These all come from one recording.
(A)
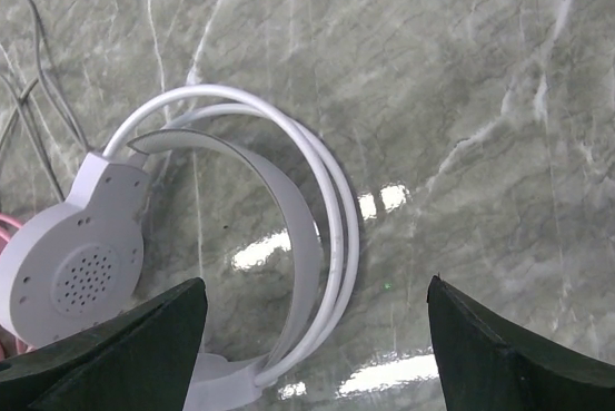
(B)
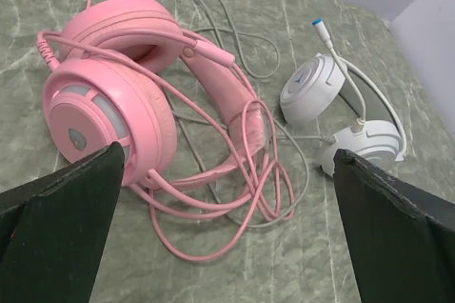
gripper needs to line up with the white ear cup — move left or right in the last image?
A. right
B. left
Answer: A.
